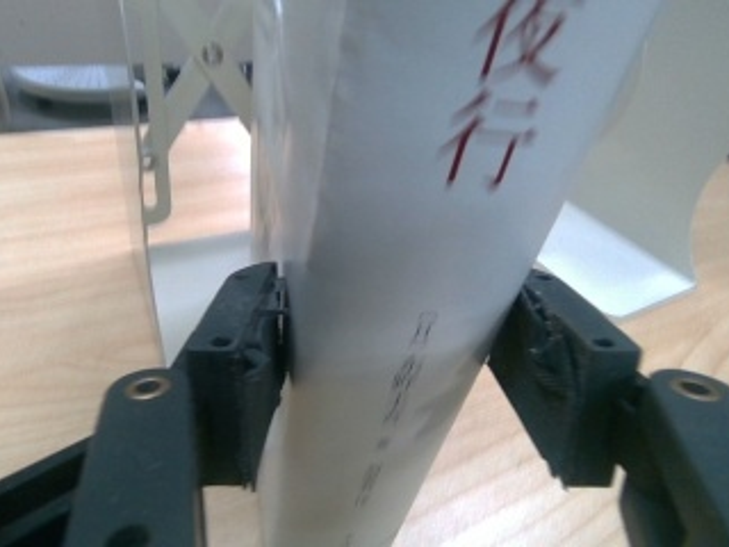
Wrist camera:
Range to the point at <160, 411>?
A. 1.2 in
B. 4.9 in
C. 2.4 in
C
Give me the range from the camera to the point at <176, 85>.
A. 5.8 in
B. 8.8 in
B
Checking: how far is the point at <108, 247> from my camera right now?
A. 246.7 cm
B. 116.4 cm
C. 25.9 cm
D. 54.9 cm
C
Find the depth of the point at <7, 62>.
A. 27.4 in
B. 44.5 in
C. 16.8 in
B
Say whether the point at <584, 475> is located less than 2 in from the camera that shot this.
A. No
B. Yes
A
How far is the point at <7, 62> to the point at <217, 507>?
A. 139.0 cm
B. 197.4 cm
A
